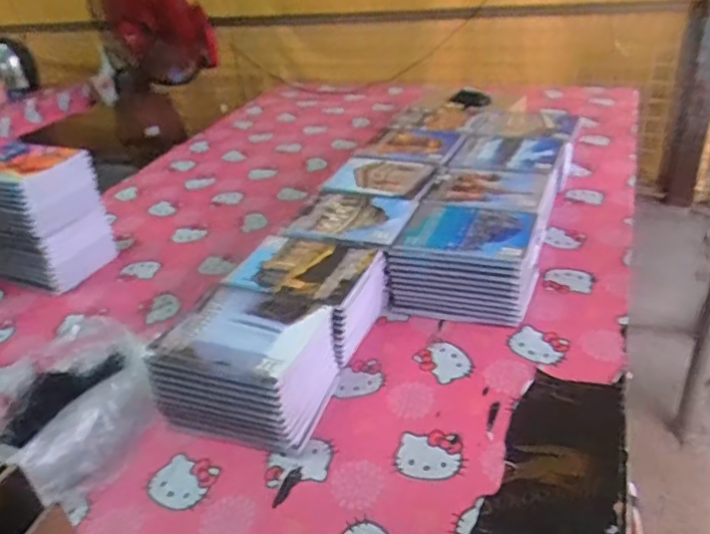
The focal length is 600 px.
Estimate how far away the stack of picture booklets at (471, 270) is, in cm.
94.8
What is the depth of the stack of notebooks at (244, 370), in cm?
79.6
